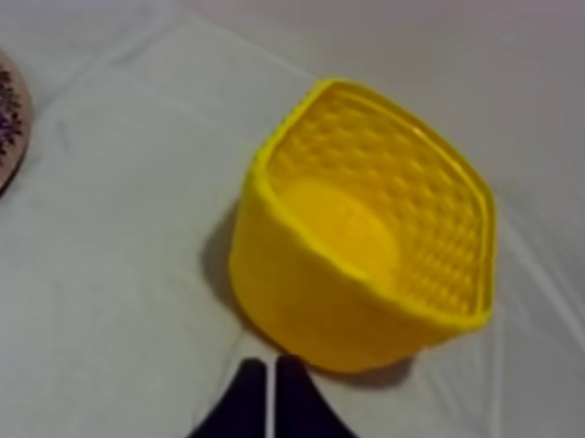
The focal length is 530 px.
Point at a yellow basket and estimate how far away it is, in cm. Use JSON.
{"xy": [322, 285], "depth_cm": 28.9}
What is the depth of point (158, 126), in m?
0.438
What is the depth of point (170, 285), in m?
0.348
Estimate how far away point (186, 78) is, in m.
0.499
